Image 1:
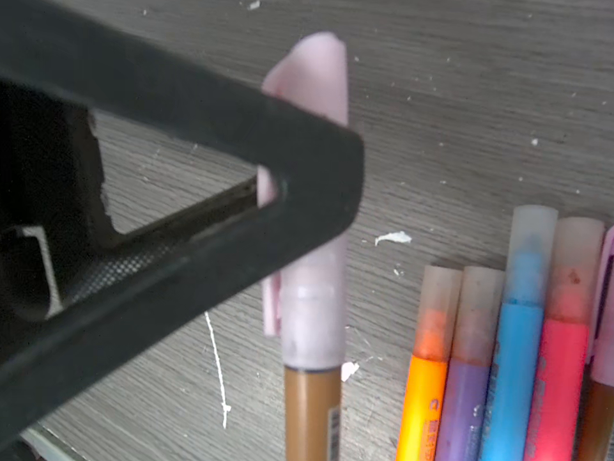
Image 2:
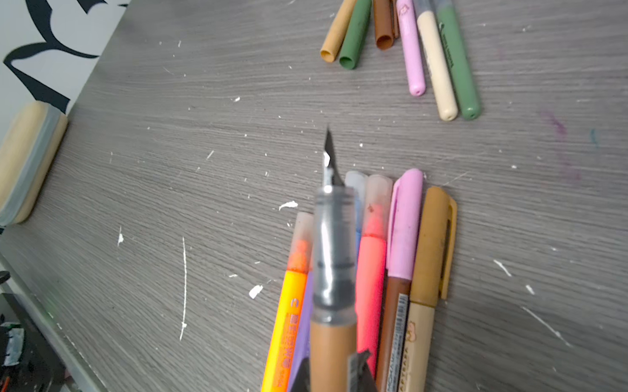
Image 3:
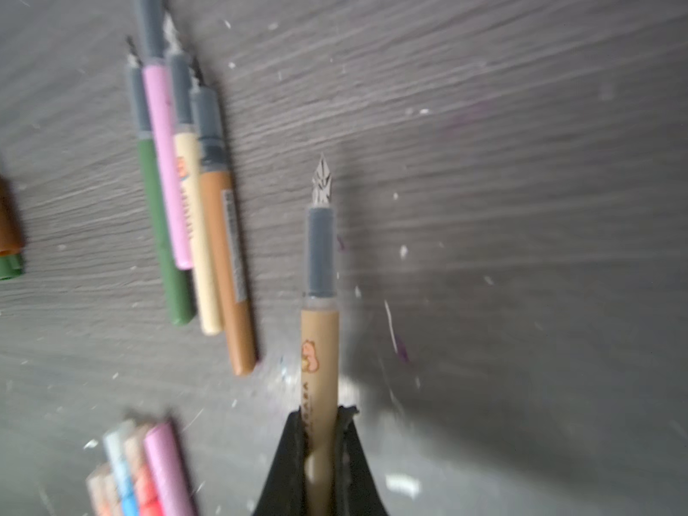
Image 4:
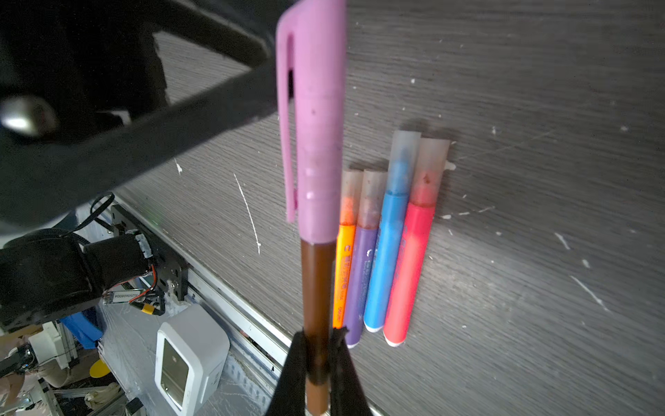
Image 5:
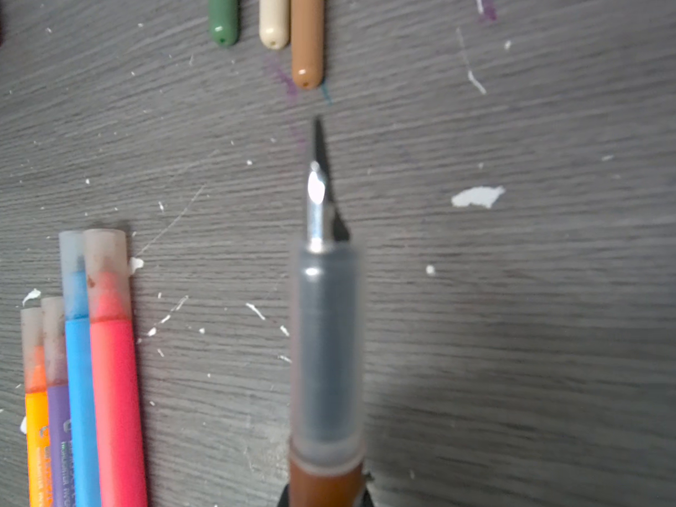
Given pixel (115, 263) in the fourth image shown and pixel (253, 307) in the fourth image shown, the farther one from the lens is pixel (115, 263) in the fourth image shown.
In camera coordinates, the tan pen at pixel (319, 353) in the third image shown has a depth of 83 mm.
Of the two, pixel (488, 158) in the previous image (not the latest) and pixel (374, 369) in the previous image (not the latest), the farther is pixel (374, 369) in the previous image (not the latest).
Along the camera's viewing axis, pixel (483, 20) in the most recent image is 111 mm out.
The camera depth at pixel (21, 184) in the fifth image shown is 195 mm.
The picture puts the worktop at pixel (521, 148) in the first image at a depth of 177 mm.
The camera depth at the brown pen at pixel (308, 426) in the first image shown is 75 mm.
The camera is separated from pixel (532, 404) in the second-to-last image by 138 mm.
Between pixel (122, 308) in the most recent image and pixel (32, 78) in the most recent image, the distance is 137 mm.
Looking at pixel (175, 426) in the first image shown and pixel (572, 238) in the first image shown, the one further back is pixel (175, 426) in the first image shown.
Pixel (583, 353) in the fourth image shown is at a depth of 121 mm.
